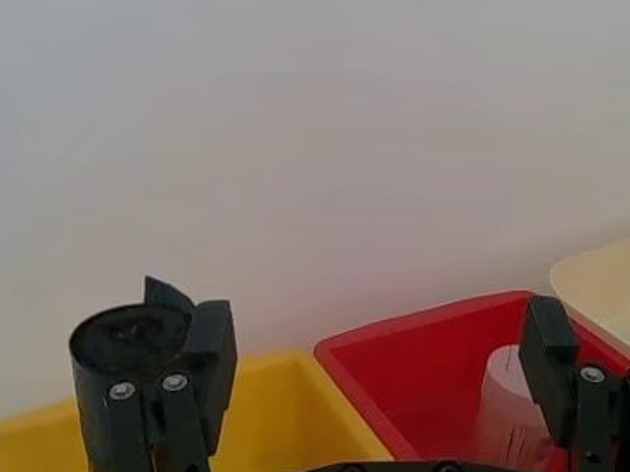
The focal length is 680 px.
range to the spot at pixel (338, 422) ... 397mm
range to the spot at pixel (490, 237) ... 569mm
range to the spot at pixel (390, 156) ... 489mm
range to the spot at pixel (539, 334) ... 159mm
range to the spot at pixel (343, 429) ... 393mm
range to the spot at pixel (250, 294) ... 492mm
